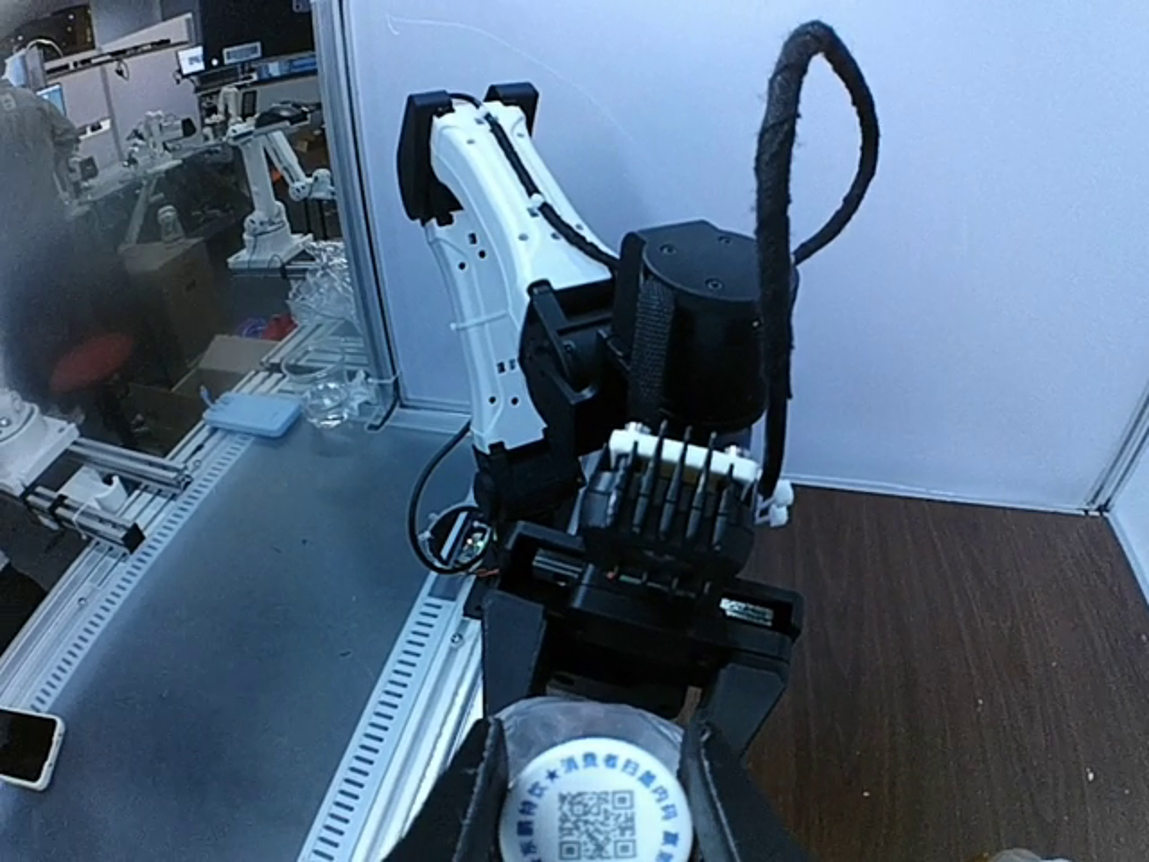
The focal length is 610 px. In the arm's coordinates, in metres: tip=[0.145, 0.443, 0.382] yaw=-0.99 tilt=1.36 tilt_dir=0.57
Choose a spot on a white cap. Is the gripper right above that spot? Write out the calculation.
White cap: pixel (596, 798)
Spot straight below the gripper: (593, 754)
Error right in the picture ~ 0.000 m
Error up in the picture ~ -0.011 m
Picture right, in the arm's axes = (cos(yaw), sin(yaw)) = (cos(-0.99), sin(-0.99)) = (0.549, -0.836)
Picture up, in the arm's axes = (-sin(yaw), cos(yaw)) = (0.836, 0.549)
Move = error right * picture right + error up * picture up = 0.000 * (0.549, -0.836) + (-0.011) * (0.836, 0.549) = (-0.009, -0.006) m
Target = tip + move = (0.145, 0.443) + (-0.009, -0.006) = (0.136, 0.437) m
Distance to move = sqrt((-0.009)**2 + (-0.006)**2) = 0.011 m
Lined up (within 0.02 m)? 0.011 < 0.02, so yes
